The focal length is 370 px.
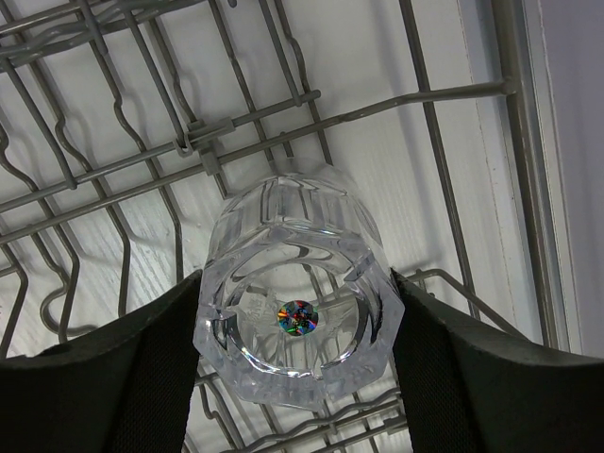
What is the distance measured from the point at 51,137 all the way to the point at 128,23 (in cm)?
6.5

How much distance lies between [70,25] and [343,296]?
16.9 cm

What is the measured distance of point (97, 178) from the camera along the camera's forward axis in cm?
18.5

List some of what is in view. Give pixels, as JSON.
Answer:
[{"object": "short clear faceted cup", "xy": [297, 321]}]

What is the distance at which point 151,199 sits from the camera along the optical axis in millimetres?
191

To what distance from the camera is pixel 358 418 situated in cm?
24.4

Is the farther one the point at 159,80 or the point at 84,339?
the point at 159,80

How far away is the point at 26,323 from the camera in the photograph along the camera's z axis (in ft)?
0.664

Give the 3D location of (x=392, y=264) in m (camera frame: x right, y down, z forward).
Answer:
(0.054, 0.022, 0.217)

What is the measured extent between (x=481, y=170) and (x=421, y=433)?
0.154 meters

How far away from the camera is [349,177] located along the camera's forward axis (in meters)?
0.200

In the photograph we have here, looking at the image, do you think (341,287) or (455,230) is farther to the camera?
(455,230)

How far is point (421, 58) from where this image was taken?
18.3 centimetres

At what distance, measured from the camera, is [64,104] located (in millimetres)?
174

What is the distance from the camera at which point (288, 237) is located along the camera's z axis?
0.354 ft

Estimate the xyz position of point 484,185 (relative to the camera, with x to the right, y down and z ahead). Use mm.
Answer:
(106, -24, 210)

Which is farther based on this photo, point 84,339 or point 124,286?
point 124,286

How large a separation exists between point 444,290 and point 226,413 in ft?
0.516
